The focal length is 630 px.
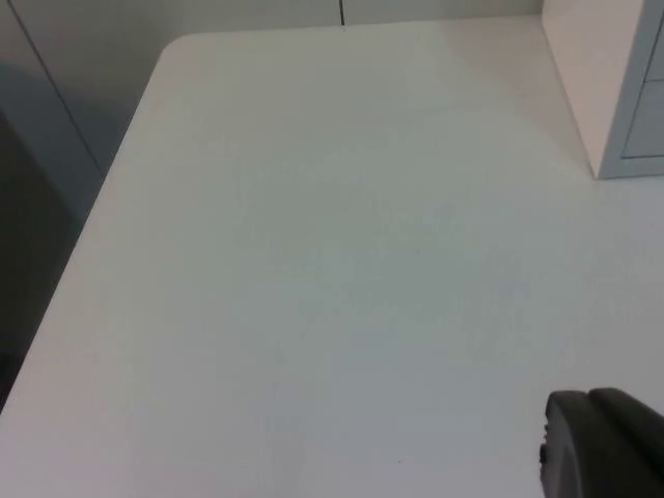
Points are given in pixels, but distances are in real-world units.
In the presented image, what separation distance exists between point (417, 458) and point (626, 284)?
0.208 m

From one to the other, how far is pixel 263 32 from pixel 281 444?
0.537 m

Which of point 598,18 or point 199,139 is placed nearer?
point 598,18

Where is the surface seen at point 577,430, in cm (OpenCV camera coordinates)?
(3.8, 2.7, 10.1)

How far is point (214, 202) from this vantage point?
22.86 inches

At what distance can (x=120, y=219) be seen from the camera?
578 millimetres

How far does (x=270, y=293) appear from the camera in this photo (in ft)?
1.650

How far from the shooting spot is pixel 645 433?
0.324ft

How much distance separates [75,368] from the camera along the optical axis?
0.473m

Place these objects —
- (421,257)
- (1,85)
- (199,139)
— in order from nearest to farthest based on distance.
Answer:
1. (421,257)
2. (199,139)
3. (1,85)

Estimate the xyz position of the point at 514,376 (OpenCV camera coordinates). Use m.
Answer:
(0.120, 0.078, 0.433)

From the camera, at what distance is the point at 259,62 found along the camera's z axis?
0.730 meters

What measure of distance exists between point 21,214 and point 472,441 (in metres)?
0.882

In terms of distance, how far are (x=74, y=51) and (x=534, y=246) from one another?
63.6 cm

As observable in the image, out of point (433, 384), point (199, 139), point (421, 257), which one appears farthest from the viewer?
point (199, 139)

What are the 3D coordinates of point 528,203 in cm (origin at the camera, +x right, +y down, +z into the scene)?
(16.3, -4.8, 54.0)

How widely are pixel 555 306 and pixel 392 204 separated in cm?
16.4

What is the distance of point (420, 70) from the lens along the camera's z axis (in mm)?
688

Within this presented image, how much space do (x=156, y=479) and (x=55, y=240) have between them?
0.787 meters

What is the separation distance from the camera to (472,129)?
61.4 centimetres

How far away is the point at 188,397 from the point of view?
0.447 meters

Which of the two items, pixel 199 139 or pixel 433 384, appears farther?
pixel 199 139

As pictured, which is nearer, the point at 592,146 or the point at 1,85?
the point at 592,146
